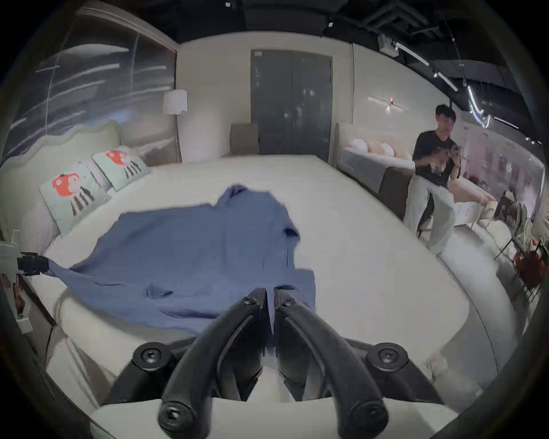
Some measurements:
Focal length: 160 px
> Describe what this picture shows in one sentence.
A fisheye view shows black robot grippers in front of a blue garment spread on a large white bed-like surface, with a person standing in the background at the right.
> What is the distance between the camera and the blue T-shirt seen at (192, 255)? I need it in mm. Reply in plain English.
The depth is 316 millimetres.
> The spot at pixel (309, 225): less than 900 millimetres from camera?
yes
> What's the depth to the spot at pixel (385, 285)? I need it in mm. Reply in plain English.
Roughly 256 millimetres from the viewpoint.
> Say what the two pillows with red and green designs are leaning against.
The pillows are leaning against the pale headboard.
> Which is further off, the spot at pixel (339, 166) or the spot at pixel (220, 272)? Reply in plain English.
It would be the spot at pixel (339, 166).
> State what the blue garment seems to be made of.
Soft fabric
